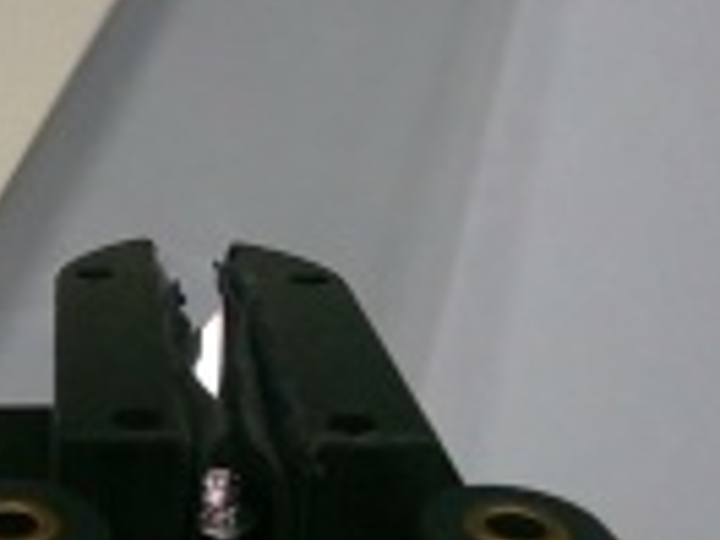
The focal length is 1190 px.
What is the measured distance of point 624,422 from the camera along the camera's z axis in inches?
7.76

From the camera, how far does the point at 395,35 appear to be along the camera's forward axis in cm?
24.9

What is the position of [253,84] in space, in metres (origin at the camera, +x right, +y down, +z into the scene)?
(-0.021, -0.035, 0.232)

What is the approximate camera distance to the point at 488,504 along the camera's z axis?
0.08 meters

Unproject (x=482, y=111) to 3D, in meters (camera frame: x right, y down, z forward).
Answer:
(0.022, -0.030, 0.239)

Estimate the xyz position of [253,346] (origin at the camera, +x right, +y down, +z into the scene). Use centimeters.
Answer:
(-0.9, 0.6, 10.0)

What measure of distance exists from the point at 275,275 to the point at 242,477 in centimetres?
2.4

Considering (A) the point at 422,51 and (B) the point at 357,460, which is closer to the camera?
(B) the point at 357,460

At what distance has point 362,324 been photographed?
0.10 meters

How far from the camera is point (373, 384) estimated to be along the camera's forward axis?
0.09 metres

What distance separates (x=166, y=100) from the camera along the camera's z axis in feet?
0.74

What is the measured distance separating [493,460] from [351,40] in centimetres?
9.8

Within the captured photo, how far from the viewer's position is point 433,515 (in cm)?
8.1

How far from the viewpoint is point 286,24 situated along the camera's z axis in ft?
0.81

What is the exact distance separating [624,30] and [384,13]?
5.0cm

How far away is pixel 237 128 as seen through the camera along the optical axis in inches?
8.80

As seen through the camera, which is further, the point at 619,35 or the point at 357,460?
the point at 619,35

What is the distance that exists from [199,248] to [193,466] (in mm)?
119

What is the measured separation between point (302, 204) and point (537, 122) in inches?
2.06
